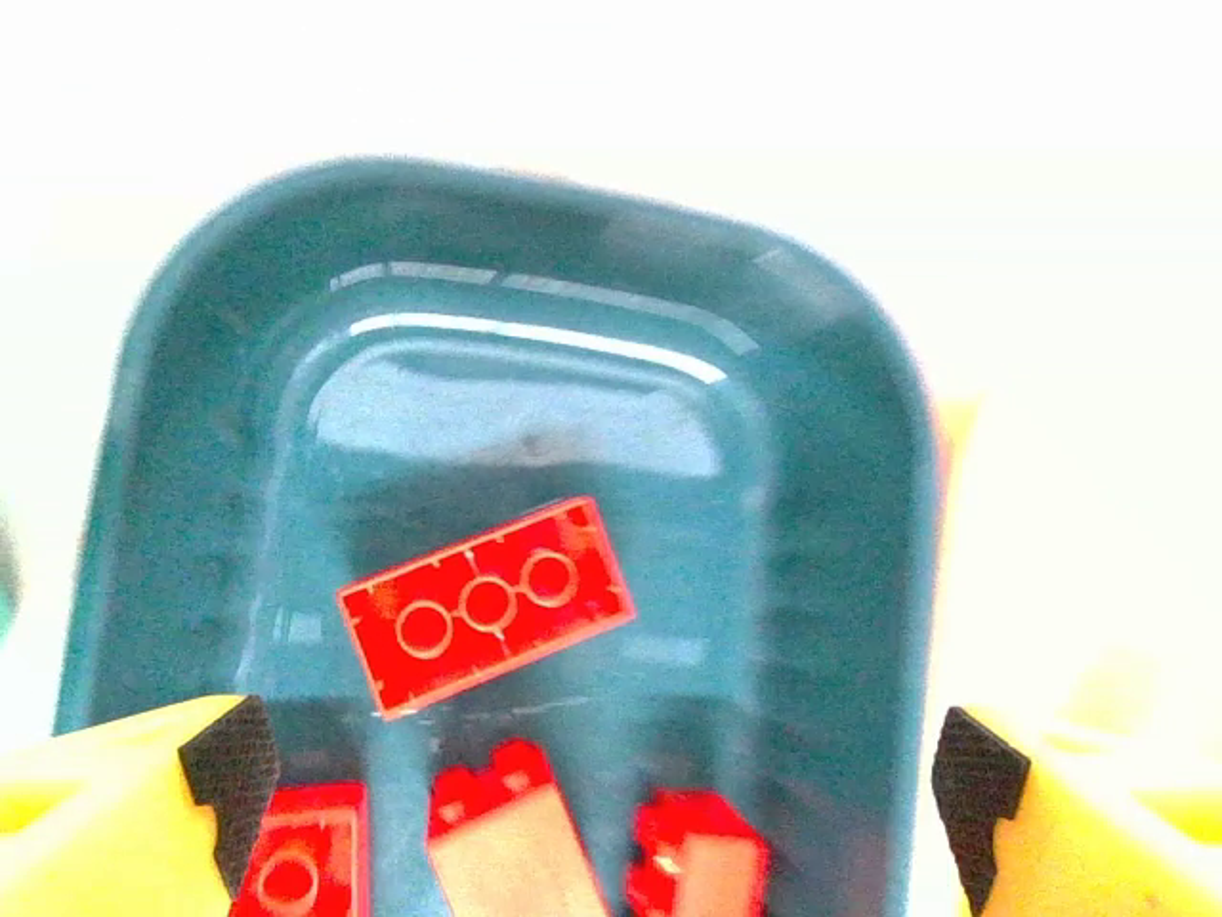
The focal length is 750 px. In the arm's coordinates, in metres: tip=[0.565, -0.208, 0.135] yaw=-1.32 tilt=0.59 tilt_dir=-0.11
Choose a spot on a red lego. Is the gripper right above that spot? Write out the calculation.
Red lego: at (451, 619)
Where the gripper would land: (516, 640)
Offset right in the image ≈ -0.016 m
Offset up in the image ≈ 0.005 m
Image right, in the arm's axes = (cos(yaw), sin(yaw)) = (cos(-1.32), sin(-1.32)) = (0.248, -0.969)
Image up, in the arm's axes = (-sin(yaw), cos(yaw)) = (0.969, 0.248)
Move = offset right · image right + offset up · image up = -0.016 · (0.248, -0.969) + 0.005 · (0.969, 0.248) = (0.001, 0.017) m
Goal = tip + move = (0.565, -0.208) + (0.001, 0.017) = (0.566, -0.191) m
Distance to move = √(0.001² + 0.017²) = 0.017 m
Lined up (within 0.02 m)? 0.017 < 0.02, so yes
